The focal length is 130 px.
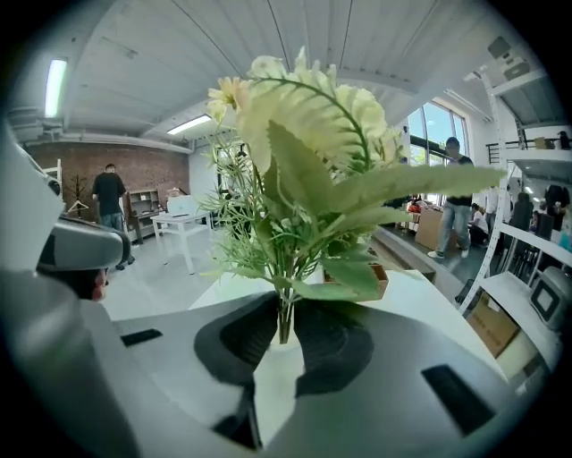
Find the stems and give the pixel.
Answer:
[284,323]

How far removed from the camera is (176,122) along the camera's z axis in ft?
7.228

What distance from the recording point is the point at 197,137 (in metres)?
3.288

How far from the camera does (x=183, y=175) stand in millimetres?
3754

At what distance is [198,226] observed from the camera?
179.4 centimetres

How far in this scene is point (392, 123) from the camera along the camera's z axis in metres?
1.884

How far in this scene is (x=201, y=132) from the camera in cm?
306.2

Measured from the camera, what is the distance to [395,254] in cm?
169.3
